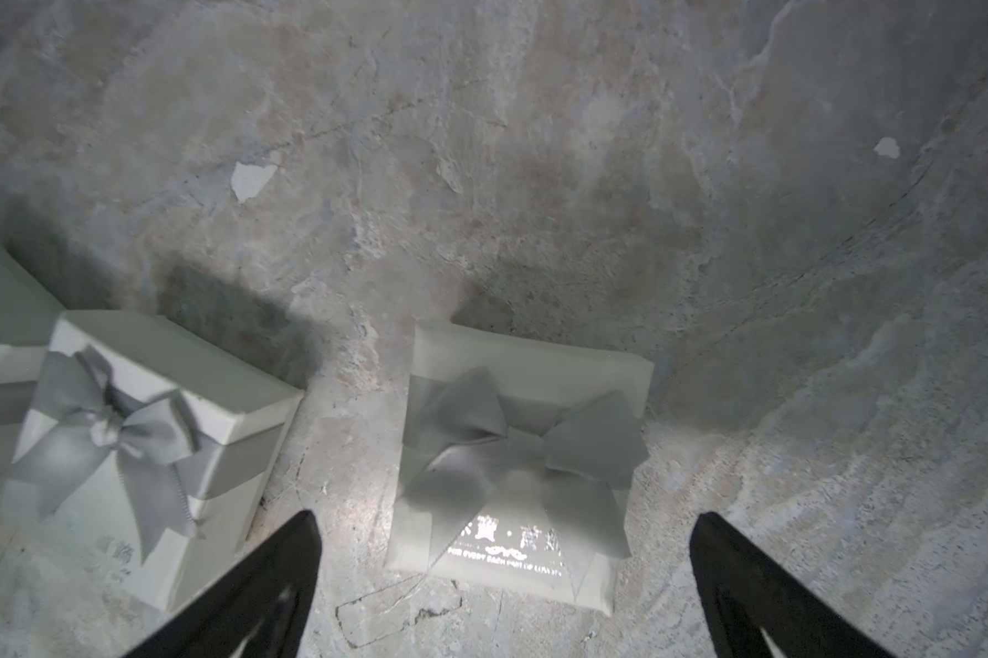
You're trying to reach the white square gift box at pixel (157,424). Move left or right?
Left.

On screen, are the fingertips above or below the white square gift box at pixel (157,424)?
Below.

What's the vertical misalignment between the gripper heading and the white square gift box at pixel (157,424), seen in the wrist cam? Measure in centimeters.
Up: 0.5 cm.

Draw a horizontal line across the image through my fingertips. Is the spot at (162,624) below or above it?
Below.

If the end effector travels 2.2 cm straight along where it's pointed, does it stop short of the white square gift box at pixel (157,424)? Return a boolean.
True

